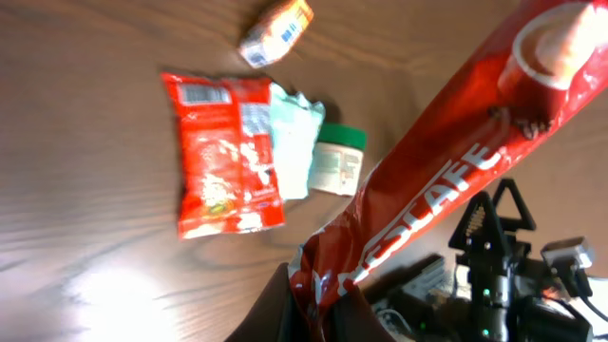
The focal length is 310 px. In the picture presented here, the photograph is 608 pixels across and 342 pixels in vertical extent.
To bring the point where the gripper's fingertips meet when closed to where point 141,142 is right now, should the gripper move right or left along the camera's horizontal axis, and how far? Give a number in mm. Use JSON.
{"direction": "left", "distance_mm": 150}

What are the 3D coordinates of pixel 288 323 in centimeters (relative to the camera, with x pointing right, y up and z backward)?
(-0.4, -3.3, -6.6)

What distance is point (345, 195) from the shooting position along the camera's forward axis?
37.9 centimetres

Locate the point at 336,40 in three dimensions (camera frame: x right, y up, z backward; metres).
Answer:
(0.042, 0.179, -0.419)

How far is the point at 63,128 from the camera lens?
0.243m

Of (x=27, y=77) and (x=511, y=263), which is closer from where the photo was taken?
(x=27, y=77)

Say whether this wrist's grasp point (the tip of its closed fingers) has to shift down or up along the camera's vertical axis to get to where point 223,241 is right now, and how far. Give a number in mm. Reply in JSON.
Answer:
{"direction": "down", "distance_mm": 46}

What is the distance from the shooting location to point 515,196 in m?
0.430

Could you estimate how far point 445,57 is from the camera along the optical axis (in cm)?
61.1

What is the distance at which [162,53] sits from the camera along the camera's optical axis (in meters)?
0.282

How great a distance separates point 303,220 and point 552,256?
11.73 inches

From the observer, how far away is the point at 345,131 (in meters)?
0.373

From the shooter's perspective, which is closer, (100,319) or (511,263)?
(100,319)

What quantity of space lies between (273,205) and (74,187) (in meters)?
0.184

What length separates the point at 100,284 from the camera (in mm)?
274

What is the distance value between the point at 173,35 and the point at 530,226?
49.1 cm

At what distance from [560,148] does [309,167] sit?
0.776 metres

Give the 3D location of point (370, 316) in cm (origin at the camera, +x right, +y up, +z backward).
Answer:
(1.3, -3.0, -6.3)

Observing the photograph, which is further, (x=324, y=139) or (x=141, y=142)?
(x=324, y=139)

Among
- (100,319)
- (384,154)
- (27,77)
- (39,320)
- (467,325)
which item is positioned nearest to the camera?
(27,77)

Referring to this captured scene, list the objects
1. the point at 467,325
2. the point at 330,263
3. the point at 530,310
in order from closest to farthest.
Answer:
the point at 330,263 < the point at 530,310 < the point at 467,325

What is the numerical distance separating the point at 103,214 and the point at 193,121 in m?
0.113

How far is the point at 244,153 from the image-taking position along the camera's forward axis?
0.310 meters

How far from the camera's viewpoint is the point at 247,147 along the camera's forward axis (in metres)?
0.310

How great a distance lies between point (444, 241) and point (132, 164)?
63.9cm

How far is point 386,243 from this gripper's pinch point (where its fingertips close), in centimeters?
4.0

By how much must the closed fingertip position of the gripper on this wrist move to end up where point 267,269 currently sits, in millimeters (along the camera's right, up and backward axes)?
(-49, -91, -299)
